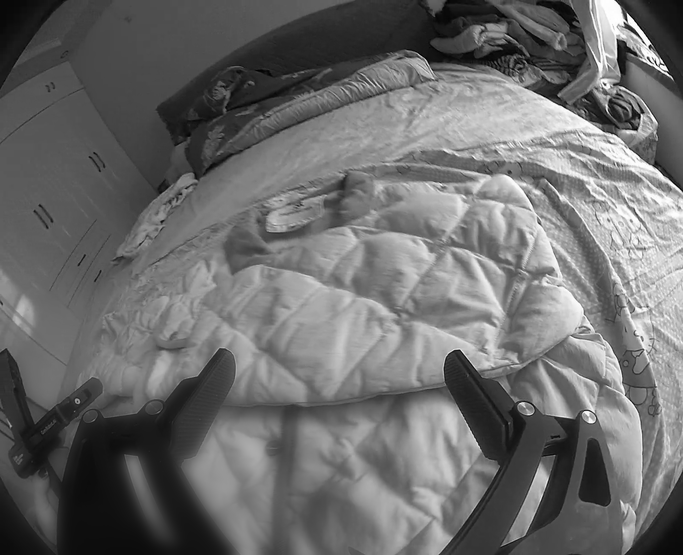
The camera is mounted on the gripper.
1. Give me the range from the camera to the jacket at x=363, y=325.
18.1 cm.
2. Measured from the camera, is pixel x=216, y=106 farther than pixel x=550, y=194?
Yes.
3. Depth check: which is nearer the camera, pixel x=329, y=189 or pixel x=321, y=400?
Pixel x=321, y=400.
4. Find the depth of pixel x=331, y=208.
33.9 cm.
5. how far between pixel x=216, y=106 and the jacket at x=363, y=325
139.1 cm.
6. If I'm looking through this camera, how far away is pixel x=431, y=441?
13.4 cm.
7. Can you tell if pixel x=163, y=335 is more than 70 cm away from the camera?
No.
